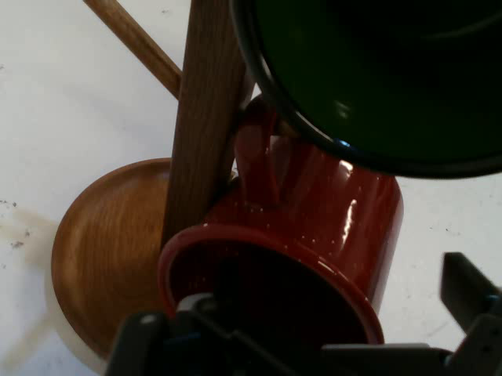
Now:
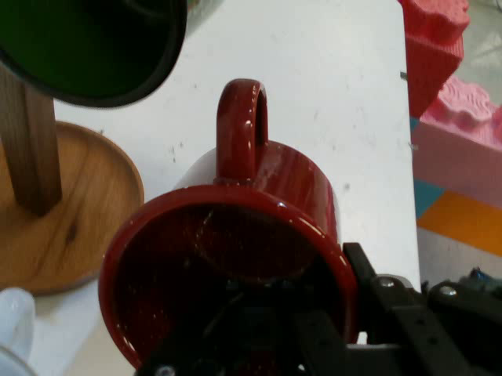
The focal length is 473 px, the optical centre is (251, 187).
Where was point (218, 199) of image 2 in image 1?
moved
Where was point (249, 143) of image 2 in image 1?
moved
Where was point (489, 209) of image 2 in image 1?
out of view
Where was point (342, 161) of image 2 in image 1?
out of view
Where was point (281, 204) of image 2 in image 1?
moved
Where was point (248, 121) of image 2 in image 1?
moved
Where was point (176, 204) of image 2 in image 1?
moved
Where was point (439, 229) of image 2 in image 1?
out of view
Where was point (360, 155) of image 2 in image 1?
out of view
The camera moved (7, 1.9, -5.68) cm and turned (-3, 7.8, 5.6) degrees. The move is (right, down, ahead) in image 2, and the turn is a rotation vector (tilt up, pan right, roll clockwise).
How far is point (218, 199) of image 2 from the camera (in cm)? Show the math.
Same point in image 1: it moved, so can't triangulate
Estimated depth ≈ 13.3 cm
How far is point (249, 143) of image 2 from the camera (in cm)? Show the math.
Same point in image 1: it moved, so can't triangulate
Estimated depth ≈ 13.9 cm
